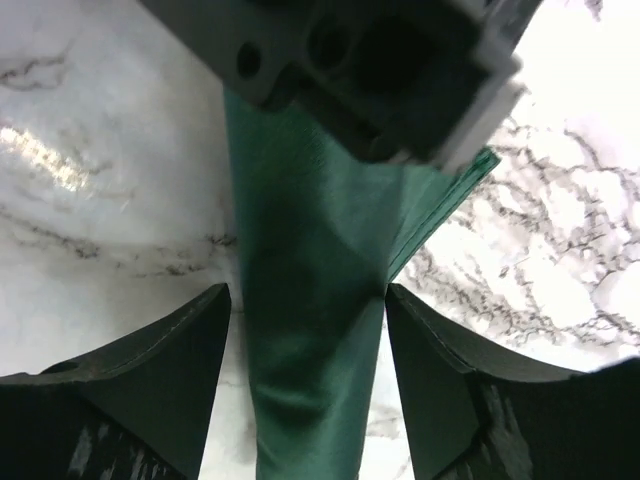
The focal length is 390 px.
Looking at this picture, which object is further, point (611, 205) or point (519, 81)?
point (611, 205)

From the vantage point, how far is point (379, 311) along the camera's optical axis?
15.7cm

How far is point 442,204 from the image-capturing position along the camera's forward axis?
16.5 cm

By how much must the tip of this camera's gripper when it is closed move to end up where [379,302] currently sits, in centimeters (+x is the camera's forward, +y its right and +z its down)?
(0.6, 2.8, 0.4)

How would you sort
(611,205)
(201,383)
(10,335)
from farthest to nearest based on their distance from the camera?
(611,205), (10,335), (201,383)

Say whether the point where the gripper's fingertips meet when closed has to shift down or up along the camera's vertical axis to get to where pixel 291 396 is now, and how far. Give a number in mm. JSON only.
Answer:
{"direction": "down", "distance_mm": 42}

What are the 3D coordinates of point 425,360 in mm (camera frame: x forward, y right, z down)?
(95, 25, 29)

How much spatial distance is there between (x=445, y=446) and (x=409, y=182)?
0.091 m

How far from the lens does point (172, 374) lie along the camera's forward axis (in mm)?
94

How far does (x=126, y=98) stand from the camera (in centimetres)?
12.2

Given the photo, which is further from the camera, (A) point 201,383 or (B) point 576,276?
(B) point 576,276

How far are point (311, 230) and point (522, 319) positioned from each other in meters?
0.151

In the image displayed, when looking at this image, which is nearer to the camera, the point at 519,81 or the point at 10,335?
the point at 10,335

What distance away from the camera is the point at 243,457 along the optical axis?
188 millimetres

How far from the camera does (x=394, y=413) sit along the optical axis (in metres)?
0.210

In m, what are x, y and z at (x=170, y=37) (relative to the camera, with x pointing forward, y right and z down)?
(0.120, -0.047, -0.063)

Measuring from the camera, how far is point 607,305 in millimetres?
237

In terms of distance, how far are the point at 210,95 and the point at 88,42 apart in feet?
0.121

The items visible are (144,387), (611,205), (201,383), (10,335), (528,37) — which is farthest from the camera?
(611,205)

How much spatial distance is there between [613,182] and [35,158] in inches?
10.01

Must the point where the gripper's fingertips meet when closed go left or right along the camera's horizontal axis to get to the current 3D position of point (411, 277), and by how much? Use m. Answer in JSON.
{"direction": "right", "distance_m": 0.047}

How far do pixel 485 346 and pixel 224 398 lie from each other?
126 mm

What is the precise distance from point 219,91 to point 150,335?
0.081 meters

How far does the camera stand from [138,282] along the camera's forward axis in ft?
0.470

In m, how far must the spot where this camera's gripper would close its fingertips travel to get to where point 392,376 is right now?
0.082

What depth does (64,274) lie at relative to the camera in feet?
0.441

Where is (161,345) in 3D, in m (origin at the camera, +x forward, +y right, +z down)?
(0.089, -0.037, 0.024)
